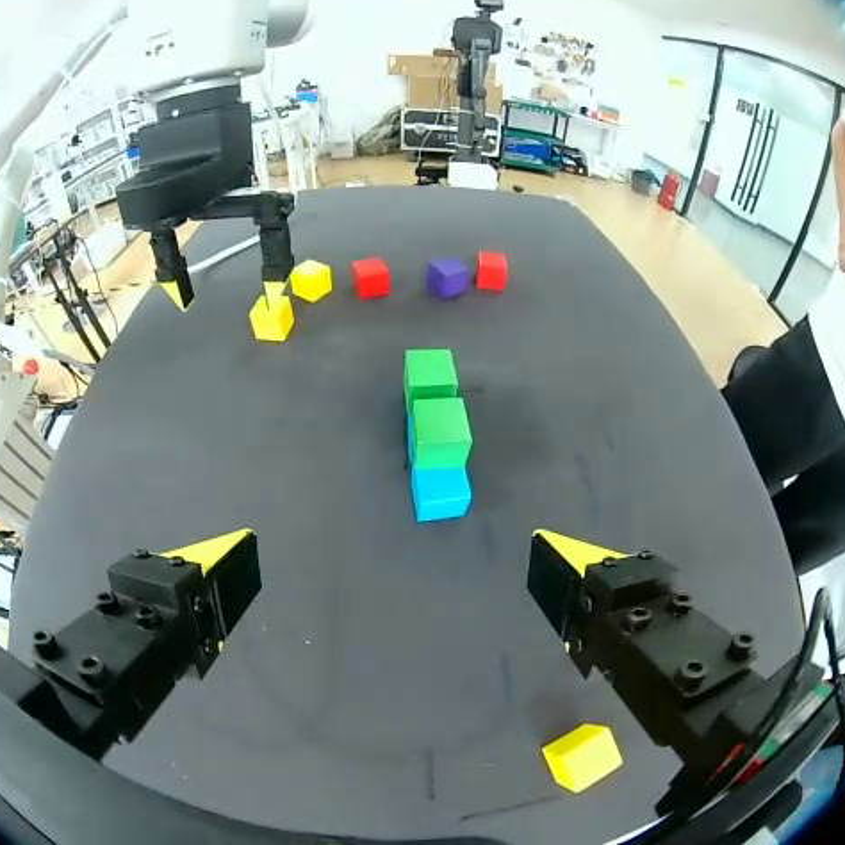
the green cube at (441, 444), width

3.0 cm

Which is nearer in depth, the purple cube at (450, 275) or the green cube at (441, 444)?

the green cube

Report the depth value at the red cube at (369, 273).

35.7 cm

